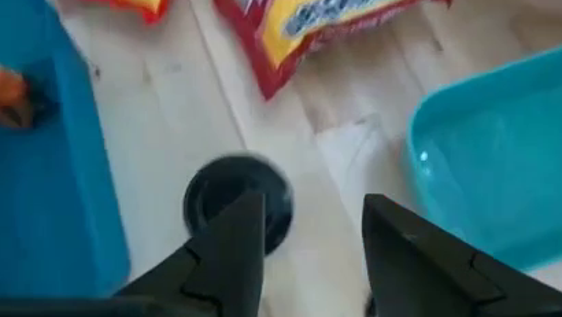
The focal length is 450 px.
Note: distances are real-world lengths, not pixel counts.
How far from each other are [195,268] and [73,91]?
0.219 m

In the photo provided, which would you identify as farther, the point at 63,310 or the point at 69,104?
the point at 69,104

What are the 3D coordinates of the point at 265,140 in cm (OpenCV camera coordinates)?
(-1.0, -1.2, 28.9)

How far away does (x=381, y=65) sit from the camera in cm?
29.9

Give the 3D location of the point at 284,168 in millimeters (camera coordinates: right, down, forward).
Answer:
(2, 6, 286)

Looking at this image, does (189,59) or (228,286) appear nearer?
(228,286)

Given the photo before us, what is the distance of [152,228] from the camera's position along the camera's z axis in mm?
279

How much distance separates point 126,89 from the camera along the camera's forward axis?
29.8cm

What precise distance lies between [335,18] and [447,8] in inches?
4.36

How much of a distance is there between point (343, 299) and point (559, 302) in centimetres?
21.9

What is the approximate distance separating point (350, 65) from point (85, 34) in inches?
7.36

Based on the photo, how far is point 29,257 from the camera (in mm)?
276

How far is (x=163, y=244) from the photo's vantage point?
0.277 m

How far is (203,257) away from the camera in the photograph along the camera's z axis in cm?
7.1

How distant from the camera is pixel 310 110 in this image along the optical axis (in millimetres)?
293

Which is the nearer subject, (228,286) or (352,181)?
(228,286)

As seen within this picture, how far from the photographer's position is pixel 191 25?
307mm

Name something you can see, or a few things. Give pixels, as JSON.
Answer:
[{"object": "black-lidded jar", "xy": [233, 177]}]
